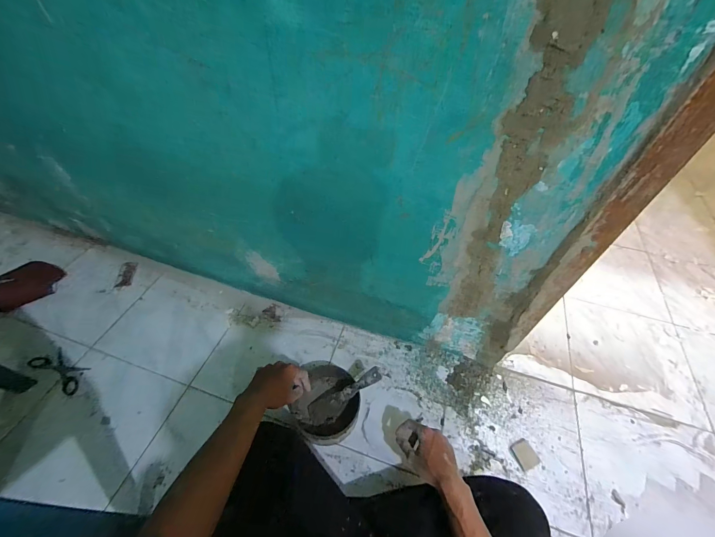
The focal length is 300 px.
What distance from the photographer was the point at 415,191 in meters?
0.485

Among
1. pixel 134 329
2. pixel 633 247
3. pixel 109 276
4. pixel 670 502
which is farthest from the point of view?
pixel 633 247

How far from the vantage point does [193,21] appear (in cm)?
40.5

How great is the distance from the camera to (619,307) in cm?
91.0

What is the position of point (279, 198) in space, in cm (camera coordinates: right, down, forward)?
(-15.2, -13.6, 59.6)

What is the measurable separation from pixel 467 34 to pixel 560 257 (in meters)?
0.347

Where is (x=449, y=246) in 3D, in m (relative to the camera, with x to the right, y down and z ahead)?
(0.163, -0.039, 0.541)

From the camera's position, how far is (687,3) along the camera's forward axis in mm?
261

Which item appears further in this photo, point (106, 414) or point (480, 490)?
point (106, 414)

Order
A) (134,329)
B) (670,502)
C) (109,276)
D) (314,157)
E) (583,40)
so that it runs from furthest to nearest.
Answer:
(109,276) > (134,329) > (670,502) > (314,157) > (583,40)

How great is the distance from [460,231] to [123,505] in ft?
2.639

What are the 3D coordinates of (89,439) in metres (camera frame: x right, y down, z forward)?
(-0.575, 0.365, 0.653)

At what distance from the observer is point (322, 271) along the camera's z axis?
0.719 meters

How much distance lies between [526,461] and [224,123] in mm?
886

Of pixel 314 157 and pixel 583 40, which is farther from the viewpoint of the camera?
pixel 314 157

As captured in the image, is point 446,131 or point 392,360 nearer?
point 446,131

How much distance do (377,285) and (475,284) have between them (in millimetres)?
209

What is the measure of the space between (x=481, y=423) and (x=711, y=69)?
0.687 m

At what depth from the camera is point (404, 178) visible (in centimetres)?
47.6

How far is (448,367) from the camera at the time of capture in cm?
78.3

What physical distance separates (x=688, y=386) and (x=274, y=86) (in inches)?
45.08

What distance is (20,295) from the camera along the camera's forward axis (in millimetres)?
843

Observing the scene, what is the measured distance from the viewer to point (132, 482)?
0.607m
